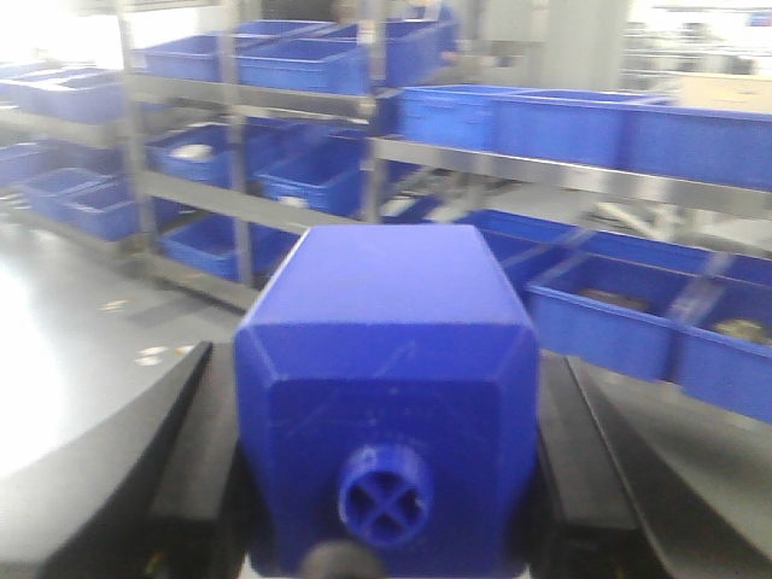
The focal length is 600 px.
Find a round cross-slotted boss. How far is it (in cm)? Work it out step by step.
Location: (387, 489)
Endpoints: (385, 445), (385, 548)
Size in the image = 548 - 445 = 103 px
Real size ≈ 1.4 cm
Distance = focal length × real size / size in the image = 600 × 1.4 / 103 = 8.2 cm
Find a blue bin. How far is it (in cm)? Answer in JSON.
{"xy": [618, 338], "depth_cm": 144.9}
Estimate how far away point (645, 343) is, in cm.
141.3
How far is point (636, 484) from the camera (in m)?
0.077
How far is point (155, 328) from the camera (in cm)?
243.8
